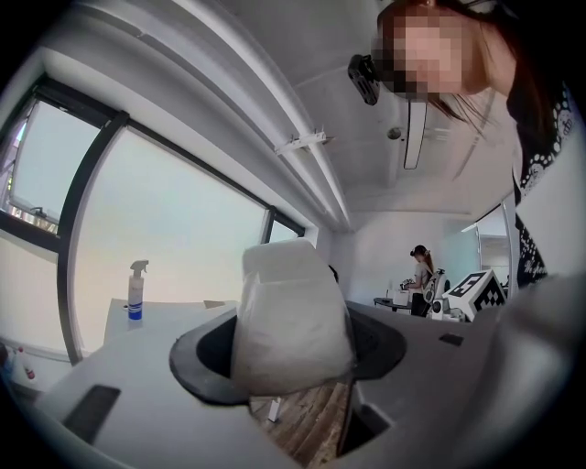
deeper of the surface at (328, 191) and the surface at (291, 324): surface at (328, 191)
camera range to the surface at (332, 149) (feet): 7
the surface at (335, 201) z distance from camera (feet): 6
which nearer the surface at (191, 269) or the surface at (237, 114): surface at (237, 114)
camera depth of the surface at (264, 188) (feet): 4
